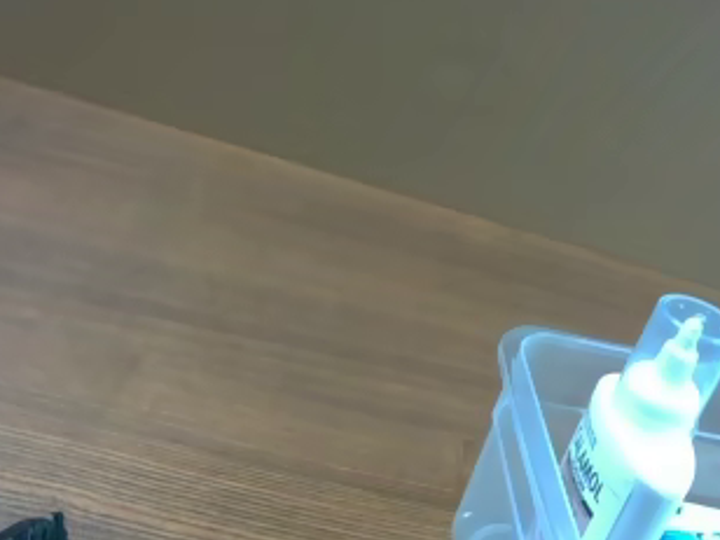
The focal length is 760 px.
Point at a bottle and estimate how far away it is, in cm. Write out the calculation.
Position in the image: (632, 454)
Opposite edges: (590, 408), (693, 458)
Apparent span = √((693 − 590)² + (458 − 408)²) = 114 px
Real span ≈ 3.7 cm
Distance = focal length × real span ÷ apparent span = 760 × 3.7 ÷ 114 = 24.7 cm
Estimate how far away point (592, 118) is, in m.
0.59
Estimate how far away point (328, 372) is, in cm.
40.1
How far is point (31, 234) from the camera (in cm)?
41.9
